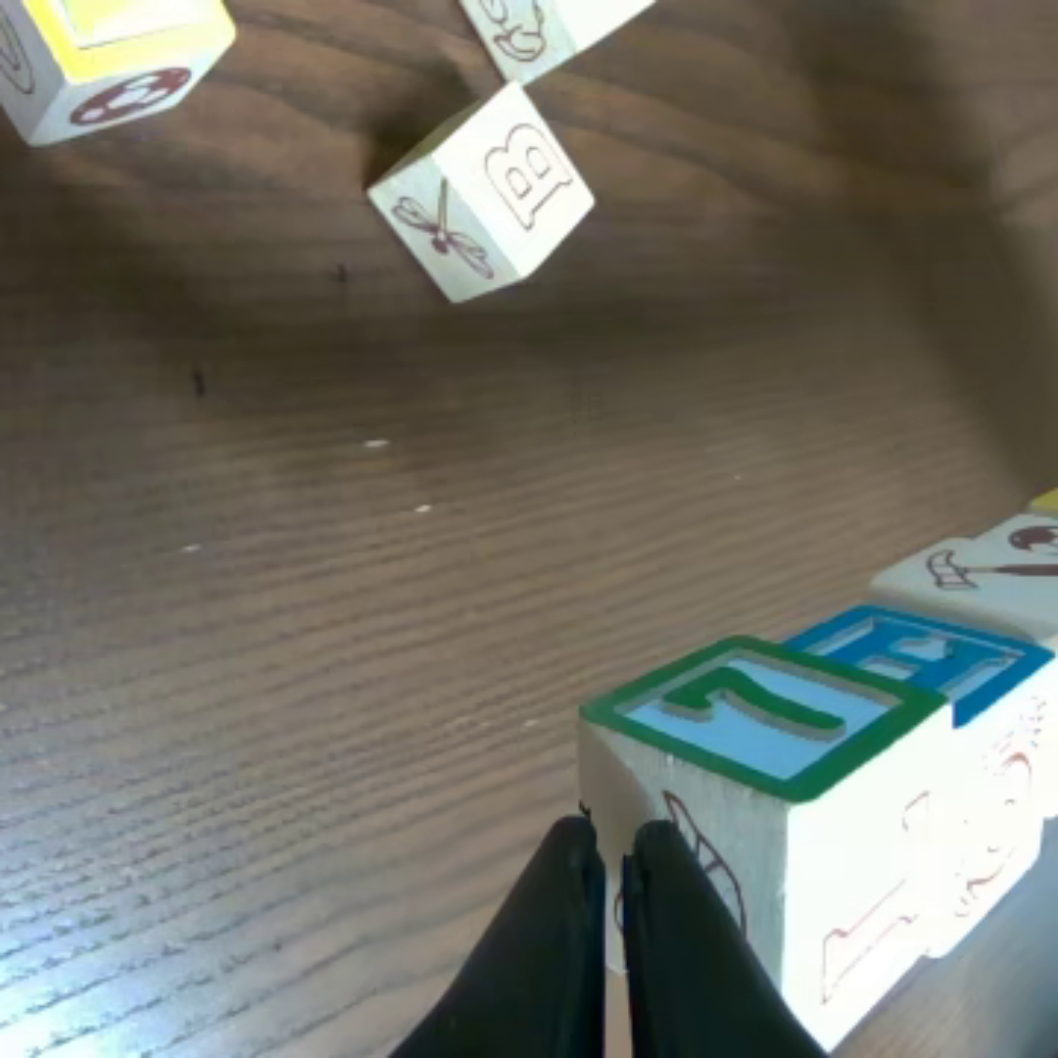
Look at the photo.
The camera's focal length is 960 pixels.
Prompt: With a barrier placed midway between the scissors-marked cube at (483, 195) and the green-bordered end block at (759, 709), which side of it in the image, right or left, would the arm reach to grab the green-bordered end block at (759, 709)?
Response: right

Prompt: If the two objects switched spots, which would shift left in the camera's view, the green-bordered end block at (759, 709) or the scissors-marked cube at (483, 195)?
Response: the green-bordered end block

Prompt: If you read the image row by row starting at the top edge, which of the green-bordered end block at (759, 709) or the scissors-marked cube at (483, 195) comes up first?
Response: the scissors-marked cube

